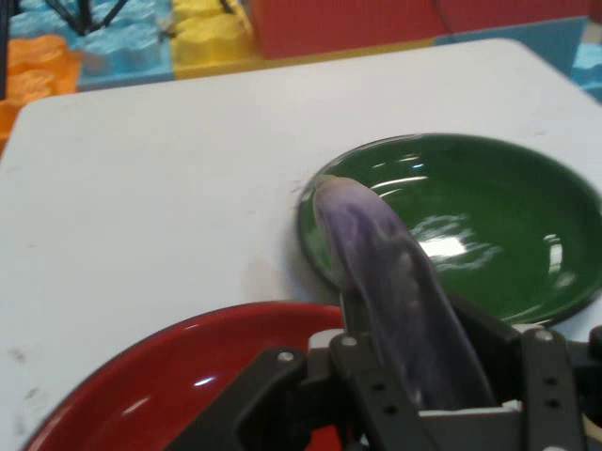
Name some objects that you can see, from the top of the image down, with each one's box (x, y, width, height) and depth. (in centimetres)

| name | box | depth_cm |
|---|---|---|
| red plastic block | [251, 0, 194, 59] | 94.9 |
| blue plastic block | [436, 17, 151, 58] | 107.0 |
| blue plastic block | [78, 23, 96, 68] | 93.6 |
| orange plastic block | [0, 35, 81, 120] | 88.5 |
| green plate | [298, 134, 304, 189] | 43.8 |
| red plate | [25, 303, 316, 148] | 30.5 |

